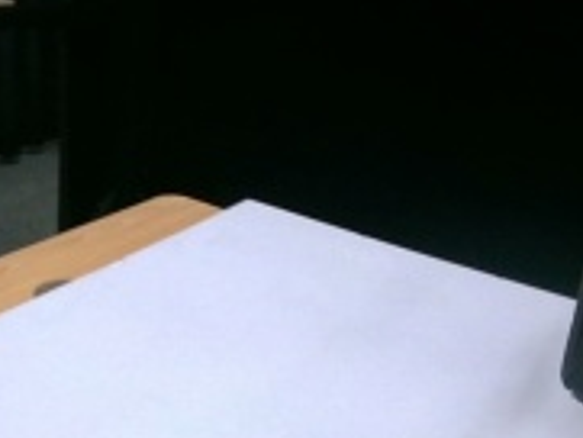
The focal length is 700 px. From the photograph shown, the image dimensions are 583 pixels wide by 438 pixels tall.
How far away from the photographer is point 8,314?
1.490 feet

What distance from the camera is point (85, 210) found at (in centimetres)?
157.7

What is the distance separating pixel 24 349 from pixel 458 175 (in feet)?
2.72

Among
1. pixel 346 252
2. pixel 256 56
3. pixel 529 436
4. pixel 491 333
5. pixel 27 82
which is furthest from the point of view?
pixel 27 82

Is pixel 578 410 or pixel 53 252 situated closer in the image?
pixel 578 410

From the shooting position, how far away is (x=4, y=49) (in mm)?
2444

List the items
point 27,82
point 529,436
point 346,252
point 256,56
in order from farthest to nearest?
point 27,82, point 256,56, point 346,252, point 529,436

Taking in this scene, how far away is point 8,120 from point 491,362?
2.43m

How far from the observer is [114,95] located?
1528 millimetres

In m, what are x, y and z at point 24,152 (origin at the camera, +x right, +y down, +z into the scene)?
(-1.067, -0.267, 2.701)

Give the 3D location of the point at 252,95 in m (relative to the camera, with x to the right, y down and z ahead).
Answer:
(-0.079, -0.235, 1.368)

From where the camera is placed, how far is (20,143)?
2.66 m

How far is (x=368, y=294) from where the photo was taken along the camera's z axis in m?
0.57

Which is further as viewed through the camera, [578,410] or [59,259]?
[59,259]

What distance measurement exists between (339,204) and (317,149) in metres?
0.11

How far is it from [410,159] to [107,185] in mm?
749

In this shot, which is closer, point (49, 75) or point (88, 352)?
point (88, 352)

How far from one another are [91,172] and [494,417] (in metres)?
1.28

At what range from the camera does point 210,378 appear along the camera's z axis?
1.405 feet

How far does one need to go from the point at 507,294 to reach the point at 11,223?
186.6 centimetres

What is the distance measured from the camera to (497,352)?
517mm

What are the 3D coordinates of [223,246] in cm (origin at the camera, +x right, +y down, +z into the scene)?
(-6.1, 2.5, 61.8)

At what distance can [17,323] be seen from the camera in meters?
0.45
